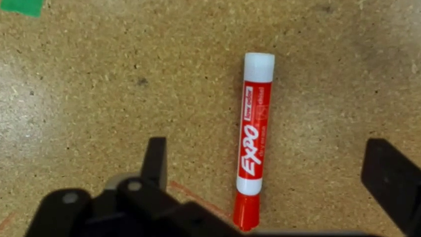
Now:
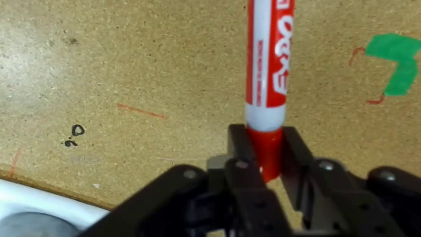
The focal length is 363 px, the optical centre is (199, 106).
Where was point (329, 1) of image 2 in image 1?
out of view
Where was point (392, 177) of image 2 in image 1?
on the gripper
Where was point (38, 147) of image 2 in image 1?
hidden
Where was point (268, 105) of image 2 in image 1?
moved
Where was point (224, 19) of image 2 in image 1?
[346, 101]
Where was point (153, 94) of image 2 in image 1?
[222, 179]
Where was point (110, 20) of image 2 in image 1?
[200, 66]
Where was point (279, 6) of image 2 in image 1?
moved
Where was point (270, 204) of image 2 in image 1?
on the gripper
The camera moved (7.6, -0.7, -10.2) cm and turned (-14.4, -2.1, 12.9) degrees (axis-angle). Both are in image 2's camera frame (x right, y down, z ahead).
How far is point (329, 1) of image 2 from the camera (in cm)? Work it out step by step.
Match in image 1: out of view, so can't triangulate
Depth by eye ≈ 33.6 cm
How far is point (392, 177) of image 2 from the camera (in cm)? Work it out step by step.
Match in image 1: it moves with the camera, so can't triangulate
Depth by eye ≈ 11.8 cm
